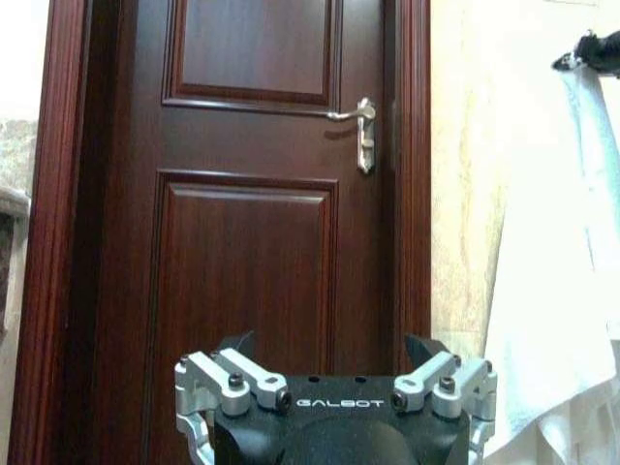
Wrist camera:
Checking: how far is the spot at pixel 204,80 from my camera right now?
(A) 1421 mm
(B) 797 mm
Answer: B
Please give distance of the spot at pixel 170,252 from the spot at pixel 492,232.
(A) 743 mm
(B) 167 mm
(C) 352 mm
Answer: A
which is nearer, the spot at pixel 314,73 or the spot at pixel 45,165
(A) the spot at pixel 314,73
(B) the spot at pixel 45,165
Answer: B
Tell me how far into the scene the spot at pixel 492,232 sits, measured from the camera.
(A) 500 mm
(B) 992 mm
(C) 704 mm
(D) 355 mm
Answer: C
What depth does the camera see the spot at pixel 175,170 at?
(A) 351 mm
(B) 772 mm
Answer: B
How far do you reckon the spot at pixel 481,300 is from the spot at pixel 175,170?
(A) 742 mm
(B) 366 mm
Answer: A
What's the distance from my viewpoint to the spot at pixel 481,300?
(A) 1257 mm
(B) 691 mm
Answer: B
